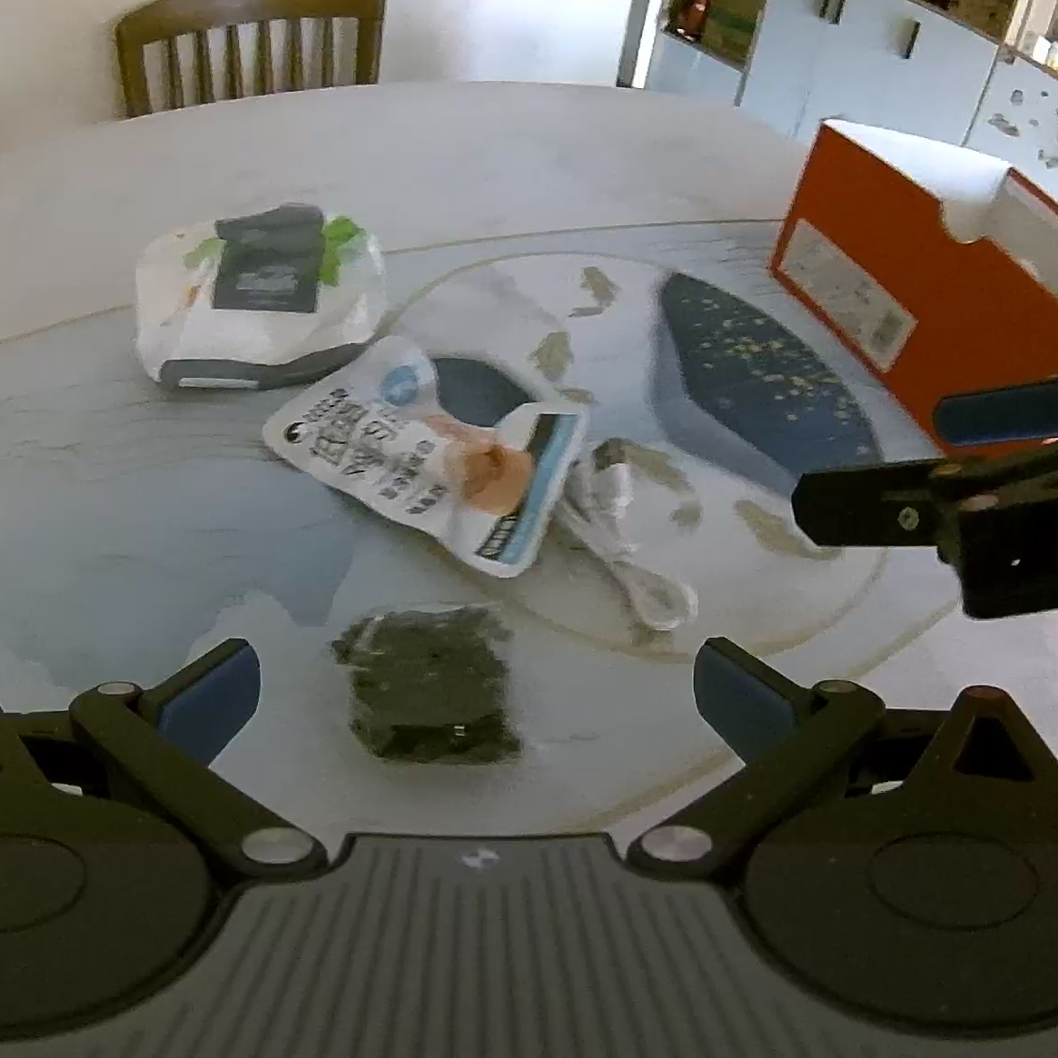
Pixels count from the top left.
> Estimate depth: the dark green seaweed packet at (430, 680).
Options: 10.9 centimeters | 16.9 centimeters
16.9 centimeters
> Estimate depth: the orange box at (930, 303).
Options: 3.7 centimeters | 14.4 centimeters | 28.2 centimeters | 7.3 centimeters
28.2 centimeters
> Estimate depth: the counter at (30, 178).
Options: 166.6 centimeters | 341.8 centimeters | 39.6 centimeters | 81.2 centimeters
39.6 centimeters
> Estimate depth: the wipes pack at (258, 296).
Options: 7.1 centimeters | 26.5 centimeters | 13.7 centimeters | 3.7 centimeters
26.5 centimeters
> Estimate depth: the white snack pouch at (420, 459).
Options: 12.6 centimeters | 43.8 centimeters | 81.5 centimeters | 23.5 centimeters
23.5 centimeters
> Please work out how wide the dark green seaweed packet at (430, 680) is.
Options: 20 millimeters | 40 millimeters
40 millimeters
